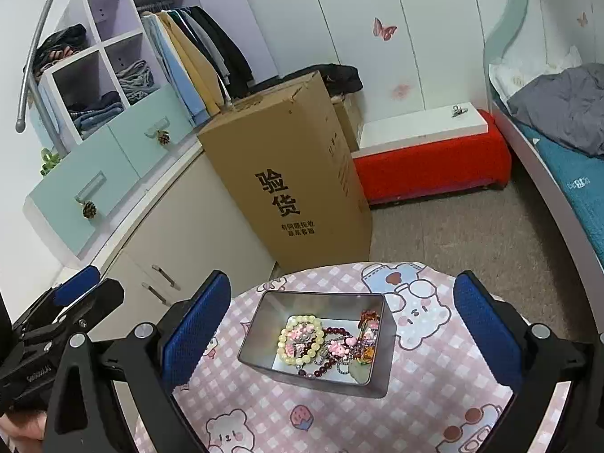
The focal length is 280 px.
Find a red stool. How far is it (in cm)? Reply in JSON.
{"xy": [462, 163], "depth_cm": 123.8}
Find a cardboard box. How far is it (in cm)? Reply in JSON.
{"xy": [347, 112], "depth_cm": 124.5}
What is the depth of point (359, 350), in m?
0.271
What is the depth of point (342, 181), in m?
1.067
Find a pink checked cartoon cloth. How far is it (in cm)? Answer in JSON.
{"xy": [258, 424], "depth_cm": 22.7}
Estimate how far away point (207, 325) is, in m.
0.084
